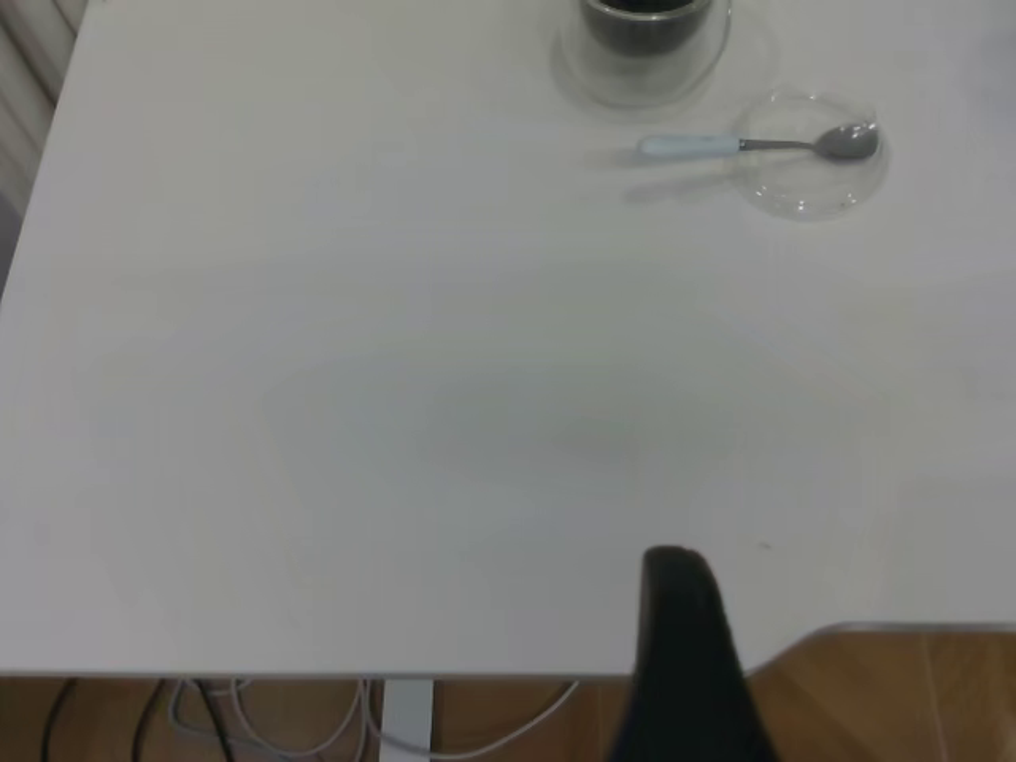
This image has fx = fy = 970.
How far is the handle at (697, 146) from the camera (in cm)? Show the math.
True size ≈ 5.9 cm
Edges: (638, 146), (740, 146)
Size in pixels = 740 - 638 = 102 px
Depth = focal length * true size / size in pixels = 970 * 5.9 / 102 = 56.1 cm
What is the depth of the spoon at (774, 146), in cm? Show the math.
True size ≈ 13.3 cm
Edges: (642, 155), (878, 140)
Size in pixels = sqrt((878 - 642)^2 + (155 - 140)^2) = 236 px
Depth = focal length * true size / size in pixels = 970 * 13.3 / 236 = 54.7 cm
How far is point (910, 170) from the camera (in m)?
0.553
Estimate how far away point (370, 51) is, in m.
0.613
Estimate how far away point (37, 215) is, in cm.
57.0
